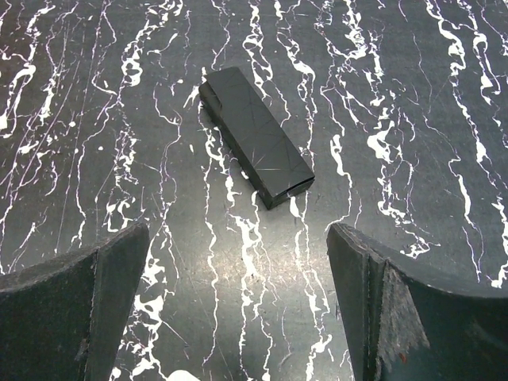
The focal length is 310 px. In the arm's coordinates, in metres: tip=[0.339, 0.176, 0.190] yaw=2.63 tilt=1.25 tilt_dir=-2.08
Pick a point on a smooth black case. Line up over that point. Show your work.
Smooth black case: pixel (274, 166)
Where the gripper would land: (242, 273)
Gap right in the picture ≈ 0.032 m
Gap up in the picture ≈ 0.099 m
Picture right, in the arm's axes = (cos(yaw), sin(yaw)) = (cos(2.63), sin(2.63)) = (-0.872, 0.490)
Picture up, in the arm's axes = (-sin(yaw), cos(yaw)) = (-0.490, -0.872)
Move = gap right × picture right + gap up × picture up = 0.032 × (-0.872, 0.490) + 0.099 × (-0.490, -0.872) = (-0.076, -0.071) m
New position = tip + move = (0.339, 0.176) + (-0.076, -0.071) = (0.263, 0.105) m
Length of the move = √((-0.076)² + (-0.071)²) = 0.104 m
Lined up already (within 0.02 m)? 0.104 ≥ 0.02, so no
